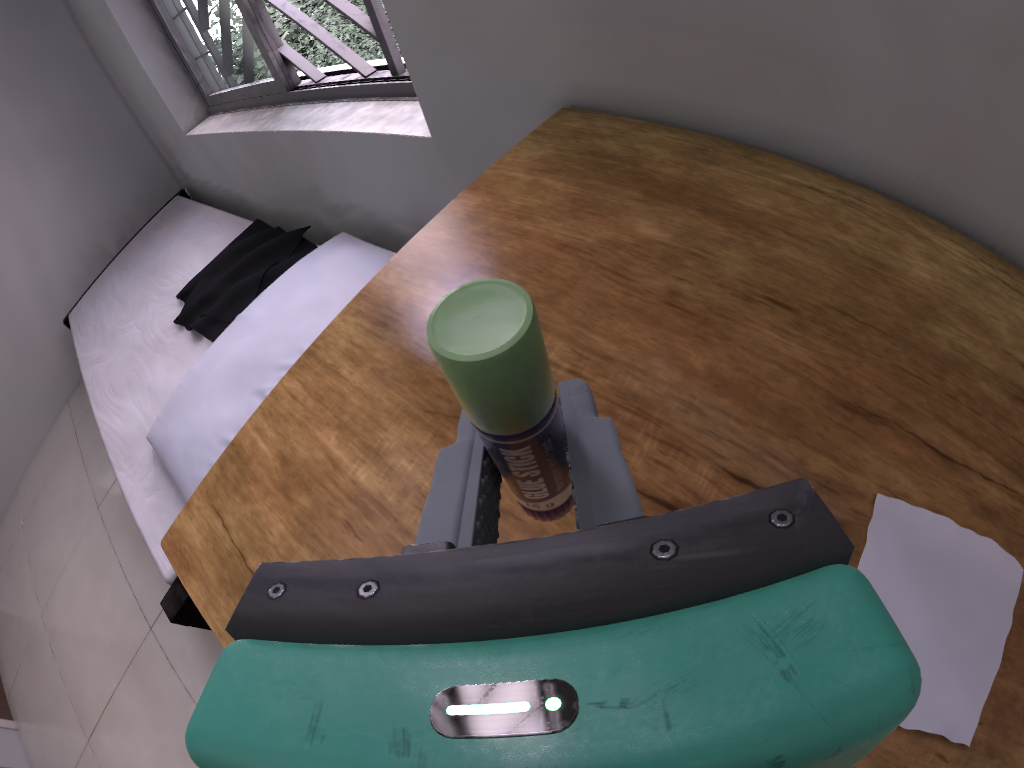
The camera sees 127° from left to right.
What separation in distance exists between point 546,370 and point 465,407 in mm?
20

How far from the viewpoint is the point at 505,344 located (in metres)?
0.09

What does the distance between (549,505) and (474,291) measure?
8.6 centimetres

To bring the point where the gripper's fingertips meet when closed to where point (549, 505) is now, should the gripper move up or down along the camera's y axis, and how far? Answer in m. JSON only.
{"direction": "down", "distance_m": 0.031}

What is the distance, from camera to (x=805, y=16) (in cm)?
24.0

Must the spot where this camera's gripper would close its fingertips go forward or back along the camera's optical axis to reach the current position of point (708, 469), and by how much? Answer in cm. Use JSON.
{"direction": "forward", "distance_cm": 6.8}

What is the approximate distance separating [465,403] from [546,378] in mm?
19

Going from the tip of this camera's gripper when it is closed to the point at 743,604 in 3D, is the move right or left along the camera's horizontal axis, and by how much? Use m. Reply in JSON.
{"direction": "right", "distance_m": 0.025}

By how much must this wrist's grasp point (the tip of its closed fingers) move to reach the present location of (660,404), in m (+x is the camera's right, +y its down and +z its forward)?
(0.080, 0.002, 0.095)

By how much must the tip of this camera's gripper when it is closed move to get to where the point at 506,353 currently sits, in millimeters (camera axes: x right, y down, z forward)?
(-7, -16, -78)

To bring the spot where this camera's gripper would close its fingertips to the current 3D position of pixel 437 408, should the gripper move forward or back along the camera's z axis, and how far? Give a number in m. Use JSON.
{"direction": "forward", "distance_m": 0.124}

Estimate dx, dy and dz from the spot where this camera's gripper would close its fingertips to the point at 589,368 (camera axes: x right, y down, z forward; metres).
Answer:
(0.042, -0.020, 0.117)

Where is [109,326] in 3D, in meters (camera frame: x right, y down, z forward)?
(-1.509, -0.216, 1.254)

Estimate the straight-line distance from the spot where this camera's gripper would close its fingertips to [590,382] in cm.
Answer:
12.0

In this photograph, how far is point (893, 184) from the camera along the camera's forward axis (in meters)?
0.30

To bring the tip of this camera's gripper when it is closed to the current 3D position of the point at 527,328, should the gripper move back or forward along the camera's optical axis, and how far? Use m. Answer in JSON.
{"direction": "back", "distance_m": 0.076}

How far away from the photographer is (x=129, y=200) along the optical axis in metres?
1.66

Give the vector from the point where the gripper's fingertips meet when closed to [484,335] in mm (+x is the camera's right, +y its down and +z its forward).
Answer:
(-12, -20, -75)

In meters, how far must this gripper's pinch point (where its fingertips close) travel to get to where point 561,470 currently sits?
0.03

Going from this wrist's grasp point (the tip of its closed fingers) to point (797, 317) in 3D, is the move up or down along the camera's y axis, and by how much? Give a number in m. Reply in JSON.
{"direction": "up", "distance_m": 0.055}
